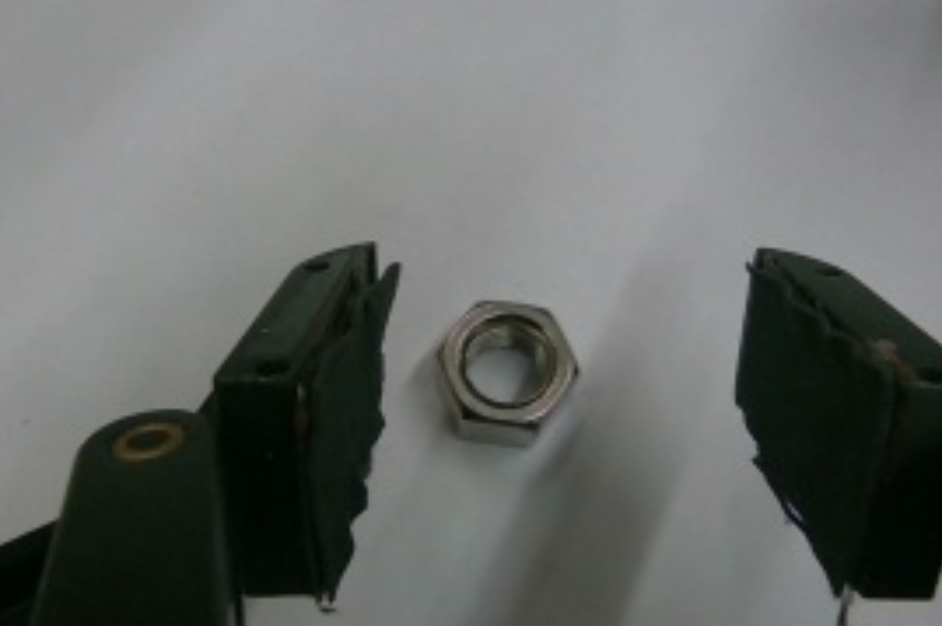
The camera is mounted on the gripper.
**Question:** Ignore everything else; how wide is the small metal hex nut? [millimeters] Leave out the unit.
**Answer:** 21

